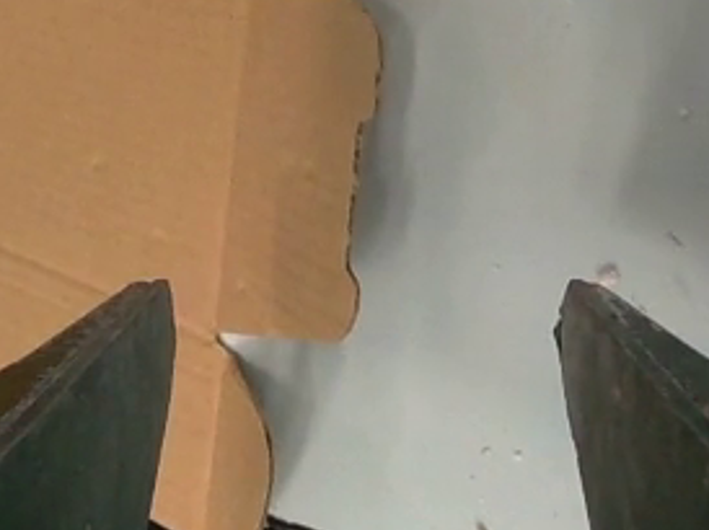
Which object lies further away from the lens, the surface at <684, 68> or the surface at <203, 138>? the surface at <203, 138>
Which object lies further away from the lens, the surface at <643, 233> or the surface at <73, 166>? the surface at <73, 166>
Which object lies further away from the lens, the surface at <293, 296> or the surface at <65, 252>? the surface at <65, 252>
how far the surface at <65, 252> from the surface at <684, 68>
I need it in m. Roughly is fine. approx. 0.15 m
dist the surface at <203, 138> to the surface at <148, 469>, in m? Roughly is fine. approx. 0.09 m
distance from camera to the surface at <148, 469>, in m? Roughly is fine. approx. 0.14 m
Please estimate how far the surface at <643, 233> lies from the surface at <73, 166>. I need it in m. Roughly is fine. approx. 0.14 m
